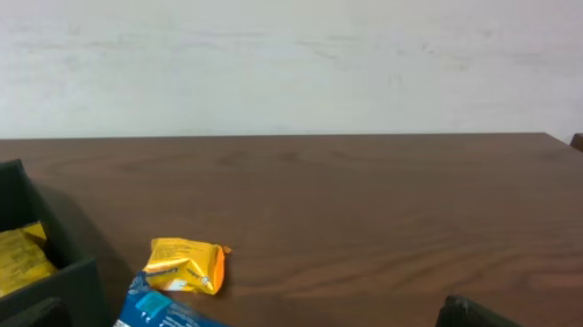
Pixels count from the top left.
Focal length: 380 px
[request] Exceeds 3 in in width: the yellow packet located at (183, 269)?
[reply] no
[request] From where this photo was taken, how far away is the yellow packet located at (183, 269)? Roughly is fine.
[reply] about 12 in
